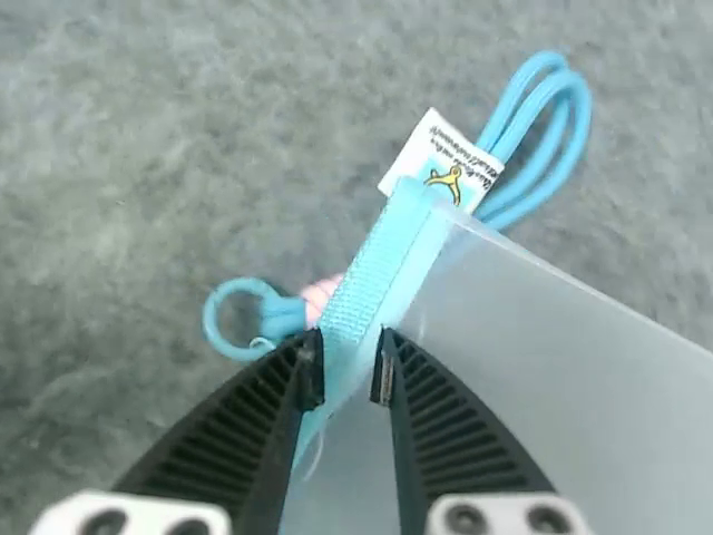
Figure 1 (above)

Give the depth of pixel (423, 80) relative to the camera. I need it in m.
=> 0.173 metres.
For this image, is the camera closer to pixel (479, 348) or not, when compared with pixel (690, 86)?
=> Yes.
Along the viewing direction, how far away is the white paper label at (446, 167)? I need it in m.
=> 0.156 metres.
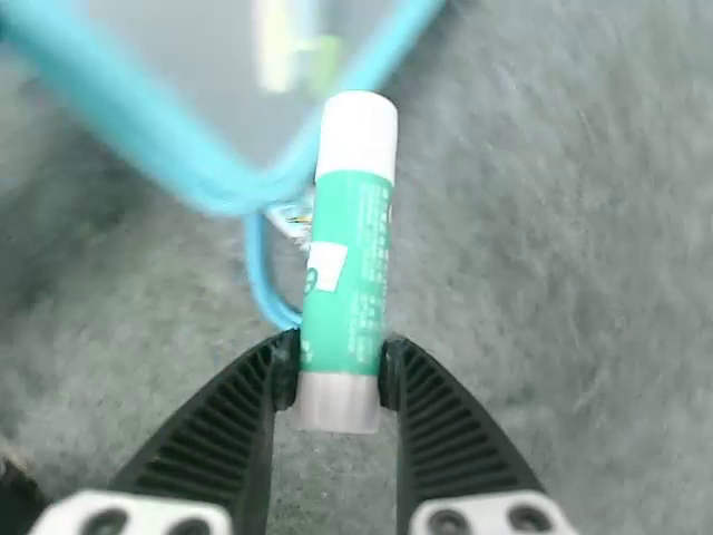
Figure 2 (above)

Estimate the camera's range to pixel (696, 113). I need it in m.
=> 0.290 metres.
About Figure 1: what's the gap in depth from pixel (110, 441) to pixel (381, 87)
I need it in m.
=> 0.031 metres.
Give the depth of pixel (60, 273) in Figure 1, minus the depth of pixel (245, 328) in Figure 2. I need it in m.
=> -0.129 metres.
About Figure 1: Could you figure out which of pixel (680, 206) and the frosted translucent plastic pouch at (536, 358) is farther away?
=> Pixel (680, 206).
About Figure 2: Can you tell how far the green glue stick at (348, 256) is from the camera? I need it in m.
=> 0.122 metres.
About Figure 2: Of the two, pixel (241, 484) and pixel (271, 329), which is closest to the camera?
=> Pixel (241, 484).
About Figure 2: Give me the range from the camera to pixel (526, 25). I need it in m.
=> 0.271 metres.
